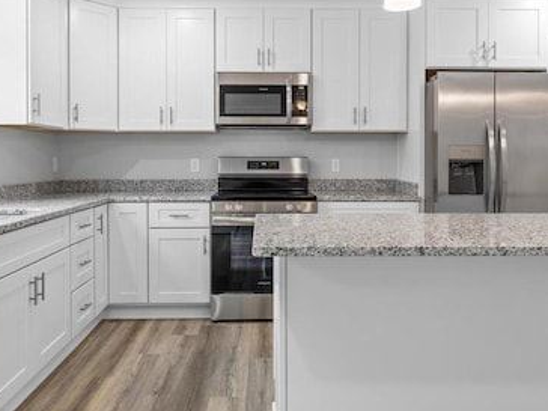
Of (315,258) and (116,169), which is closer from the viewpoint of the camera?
(315,258)

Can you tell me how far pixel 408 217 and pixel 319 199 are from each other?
1460 millimetres

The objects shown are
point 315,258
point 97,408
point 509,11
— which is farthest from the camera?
point 509,11

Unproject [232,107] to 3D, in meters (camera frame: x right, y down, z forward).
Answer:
(-0.31, -0.74, 3.75)

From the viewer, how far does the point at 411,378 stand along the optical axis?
5.73 ft

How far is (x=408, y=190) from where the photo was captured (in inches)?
150

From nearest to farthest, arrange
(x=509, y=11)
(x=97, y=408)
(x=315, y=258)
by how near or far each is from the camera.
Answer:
(x=315, y=258), (x=97, y=408), (x=509, y=11)

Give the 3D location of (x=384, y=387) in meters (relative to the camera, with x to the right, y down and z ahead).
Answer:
(0.37, 0.61, 1.74)

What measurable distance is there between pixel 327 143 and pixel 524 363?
267 centimetres

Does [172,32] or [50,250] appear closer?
[50,250]

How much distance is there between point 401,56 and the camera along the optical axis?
12.3ft

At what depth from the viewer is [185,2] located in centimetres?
369

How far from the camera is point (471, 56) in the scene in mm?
3571

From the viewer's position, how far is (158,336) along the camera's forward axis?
3.36 meters

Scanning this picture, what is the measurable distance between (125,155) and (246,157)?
1.02 metres

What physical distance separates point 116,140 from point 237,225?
137 centimetres

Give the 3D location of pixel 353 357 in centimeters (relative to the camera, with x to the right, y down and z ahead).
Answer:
(26, 50, 173)

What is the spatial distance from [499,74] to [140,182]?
283 cm

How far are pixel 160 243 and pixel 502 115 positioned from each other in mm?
2496

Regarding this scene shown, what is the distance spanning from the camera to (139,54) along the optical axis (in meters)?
3.72

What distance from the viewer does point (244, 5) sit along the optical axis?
3.70 m

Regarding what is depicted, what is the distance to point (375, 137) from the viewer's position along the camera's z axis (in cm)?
418

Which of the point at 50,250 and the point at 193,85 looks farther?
the point at 193,85
